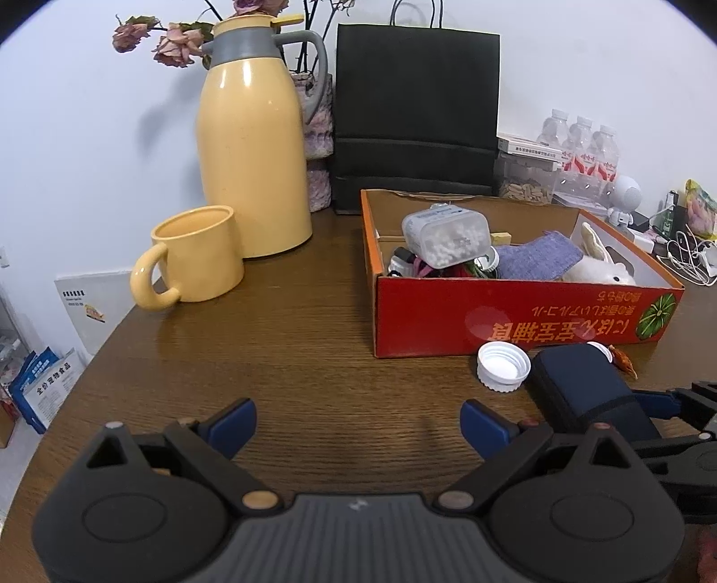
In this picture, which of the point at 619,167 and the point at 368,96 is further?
the point at 619,167

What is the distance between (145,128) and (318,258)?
1.798 feet

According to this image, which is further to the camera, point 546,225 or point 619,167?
point 619,167

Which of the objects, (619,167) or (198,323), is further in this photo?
(619,167)

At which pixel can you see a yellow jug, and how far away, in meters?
[253,148], 0.320 meters

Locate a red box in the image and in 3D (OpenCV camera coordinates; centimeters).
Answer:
(516,314), at (11.5, -0.7, 22.5)

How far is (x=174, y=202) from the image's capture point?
0.621m

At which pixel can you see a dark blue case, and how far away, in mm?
[583, 390], 181 mm

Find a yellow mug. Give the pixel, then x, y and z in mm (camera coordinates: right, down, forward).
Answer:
(197, 256), at (-157, -66, 292)

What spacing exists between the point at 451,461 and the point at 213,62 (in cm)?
45.9

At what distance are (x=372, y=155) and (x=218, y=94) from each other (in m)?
0.260

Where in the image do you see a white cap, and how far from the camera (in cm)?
(503, 368), 22.2 cm

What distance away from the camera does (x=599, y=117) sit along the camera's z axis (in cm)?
45.8

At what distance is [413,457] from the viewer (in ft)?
0.604

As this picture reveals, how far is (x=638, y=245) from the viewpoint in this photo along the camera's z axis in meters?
0.466

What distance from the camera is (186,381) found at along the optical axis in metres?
0.232

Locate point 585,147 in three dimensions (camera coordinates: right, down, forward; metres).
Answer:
(0.443, -0.345, 0.471)

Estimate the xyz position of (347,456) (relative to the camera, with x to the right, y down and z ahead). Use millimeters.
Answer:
(-7, 78, 185)

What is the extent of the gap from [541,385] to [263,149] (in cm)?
35.7

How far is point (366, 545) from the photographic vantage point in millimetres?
48

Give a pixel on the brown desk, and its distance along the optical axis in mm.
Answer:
[291,350], 262 mm

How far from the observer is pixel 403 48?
368mm

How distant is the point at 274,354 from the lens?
25.9cm
